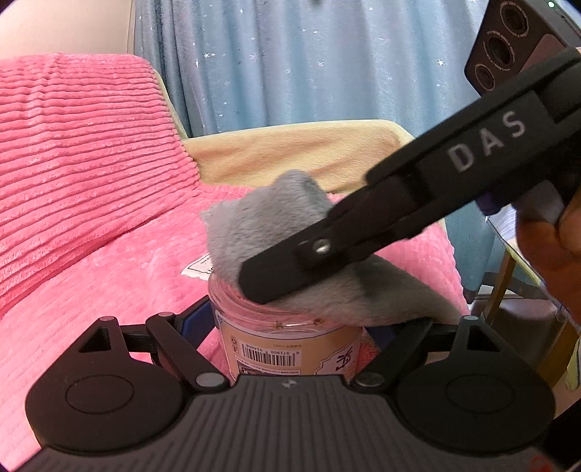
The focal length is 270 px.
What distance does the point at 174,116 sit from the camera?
668mm

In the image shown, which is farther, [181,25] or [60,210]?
[181,25]

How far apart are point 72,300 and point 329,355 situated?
0.323m

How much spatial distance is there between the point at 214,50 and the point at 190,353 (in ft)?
2.906

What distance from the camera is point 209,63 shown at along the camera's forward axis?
69.1 centimetres

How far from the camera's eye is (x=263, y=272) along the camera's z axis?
0.299ft

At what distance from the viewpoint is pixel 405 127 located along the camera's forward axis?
621 mm

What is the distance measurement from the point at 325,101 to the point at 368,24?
0.258 metres

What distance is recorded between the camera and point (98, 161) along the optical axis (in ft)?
1.287

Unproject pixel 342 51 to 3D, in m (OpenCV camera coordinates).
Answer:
(0.135, -0.495, 0.589)

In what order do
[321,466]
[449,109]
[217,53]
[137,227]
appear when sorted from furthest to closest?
[217,53] → [449,109] → [137,227] → [321,466]

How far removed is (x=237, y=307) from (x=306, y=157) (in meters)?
0.524

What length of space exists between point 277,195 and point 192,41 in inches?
31.97

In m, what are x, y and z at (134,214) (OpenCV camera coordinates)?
(-0.306, -0.043, 0.459)

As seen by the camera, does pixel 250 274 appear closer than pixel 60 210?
Yes

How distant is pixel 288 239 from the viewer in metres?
0.089

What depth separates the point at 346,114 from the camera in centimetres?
67.2

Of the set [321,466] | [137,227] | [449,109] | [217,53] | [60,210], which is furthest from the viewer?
[217,53]

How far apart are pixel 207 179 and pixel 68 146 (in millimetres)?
396

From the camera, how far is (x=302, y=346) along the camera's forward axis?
9.2cm

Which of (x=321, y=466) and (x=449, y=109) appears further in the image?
(x=449, y=109)

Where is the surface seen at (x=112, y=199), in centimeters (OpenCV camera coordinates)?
(-33.2, -6.8, 41.6)

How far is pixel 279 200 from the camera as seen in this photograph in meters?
0.108
